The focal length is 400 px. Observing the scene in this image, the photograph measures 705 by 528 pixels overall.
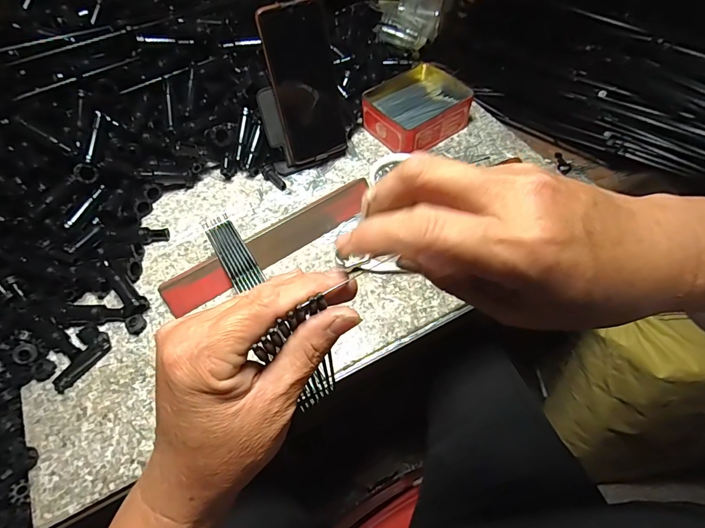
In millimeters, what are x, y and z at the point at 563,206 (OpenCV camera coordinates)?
(79, -22, 155)

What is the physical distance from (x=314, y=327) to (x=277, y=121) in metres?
0.38

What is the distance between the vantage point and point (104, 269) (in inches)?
16.46

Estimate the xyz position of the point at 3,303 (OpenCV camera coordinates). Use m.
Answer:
(-0.364, 0.041, 0.406)

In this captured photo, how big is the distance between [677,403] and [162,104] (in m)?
0.88

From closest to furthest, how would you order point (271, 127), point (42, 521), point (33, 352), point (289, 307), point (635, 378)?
point (289, 307) < point (42, 521) < point (33, 352) < point (271, 127) < point (635, 378)

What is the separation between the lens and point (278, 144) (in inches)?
19.58

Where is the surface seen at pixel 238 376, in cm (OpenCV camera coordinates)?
(-4.7, 4.7, 16.4)

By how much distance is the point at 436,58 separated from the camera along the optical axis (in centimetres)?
71.4

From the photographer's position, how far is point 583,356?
0.70m

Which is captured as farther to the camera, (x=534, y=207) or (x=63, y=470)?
(x=63, y=470)

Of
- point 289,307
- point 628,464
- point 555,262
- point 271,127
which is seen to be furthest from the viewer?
point 628,464

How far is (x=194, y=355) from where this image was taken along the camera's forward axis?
0.15m

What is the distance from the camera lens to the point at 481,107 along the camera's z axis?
0.60 metres

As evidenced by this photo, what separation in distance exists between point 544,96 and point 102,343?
0.64 metres

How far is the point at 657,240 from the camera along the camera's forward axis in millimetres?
169

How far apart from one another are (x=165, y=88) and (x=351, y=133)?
24.5 cm

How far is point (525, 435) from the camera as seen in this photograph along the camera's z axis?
46.7 centimetres

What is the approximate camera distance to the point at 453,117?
1.794 feet

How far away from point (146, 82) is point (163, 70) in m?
0.03

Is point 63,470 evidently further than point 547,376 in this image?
No

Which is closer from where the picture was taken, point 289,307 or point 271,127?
point 289,307

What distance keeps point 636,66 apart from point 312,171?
0.43 m
